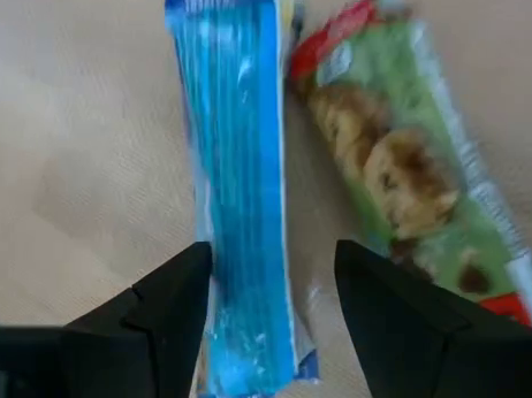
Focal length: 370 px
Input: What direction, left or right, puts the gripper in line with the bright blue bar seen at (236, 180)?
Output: Left
